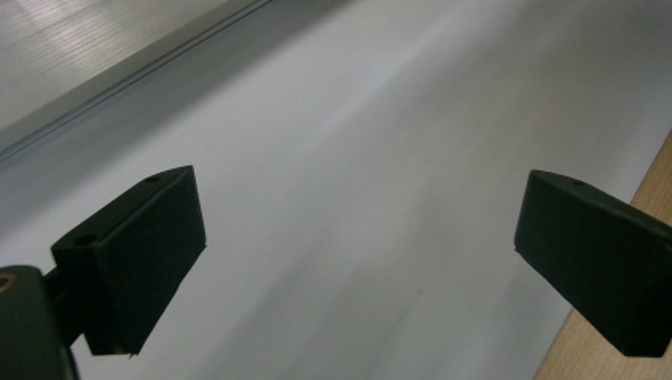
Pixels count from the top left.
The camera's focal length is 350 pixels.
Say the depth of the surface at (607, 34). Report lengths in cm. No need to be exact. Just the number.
21
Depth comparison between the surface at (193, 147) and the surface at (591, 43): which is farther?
surface at (591, 43)
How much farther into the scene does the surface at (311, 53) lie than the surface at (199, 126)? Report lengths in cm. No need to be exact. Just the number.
3
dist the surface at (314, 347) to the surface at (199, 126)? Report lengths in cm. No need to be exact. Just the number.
12
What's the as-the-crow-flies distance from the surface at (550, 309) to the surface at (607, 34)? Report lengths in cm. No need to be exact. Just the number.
18
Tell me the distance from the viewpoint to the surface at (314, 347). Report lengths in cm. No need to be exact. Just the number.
12
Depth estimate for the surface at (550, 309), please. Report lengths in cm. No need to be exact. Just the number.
13
